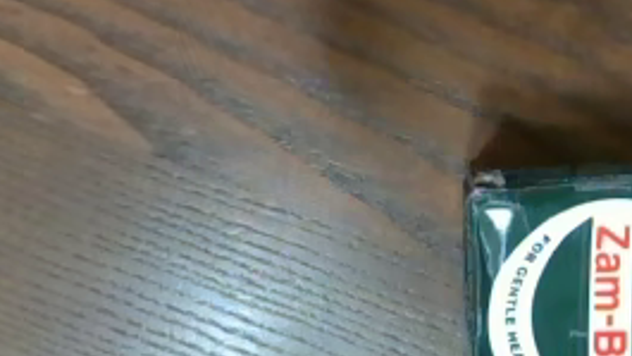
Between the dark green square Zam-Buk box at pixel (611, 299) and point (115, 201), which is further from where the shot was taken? Point (115, 201).
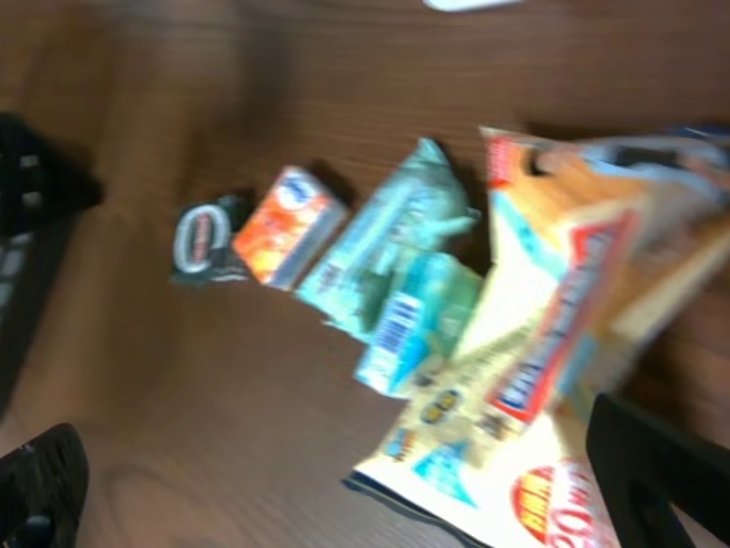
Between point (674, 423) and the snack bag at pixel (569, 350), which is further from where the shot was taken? Point (674, 423).
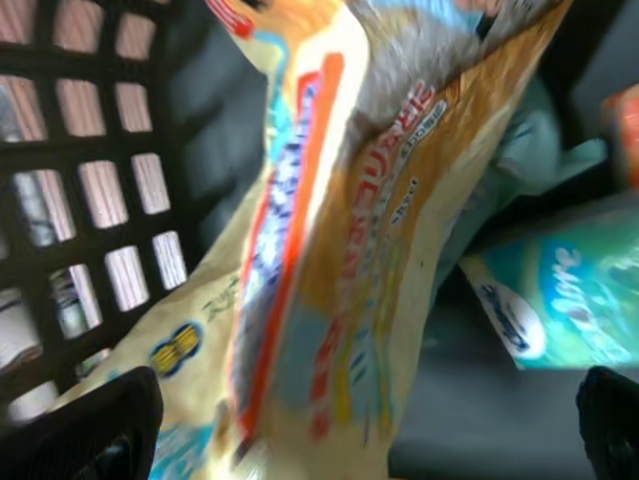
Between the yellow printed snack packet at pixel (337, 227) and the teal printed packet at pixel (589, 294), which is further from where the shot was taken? The teal printed packet.
